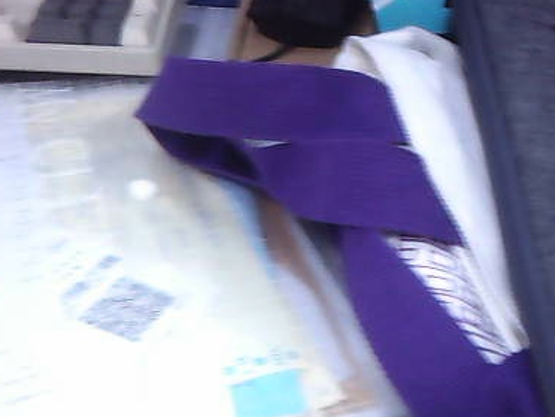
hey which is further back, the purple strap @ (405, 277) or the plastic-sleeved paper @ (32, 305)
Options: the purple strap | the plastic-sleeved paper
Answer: the plastic-sleeved paper
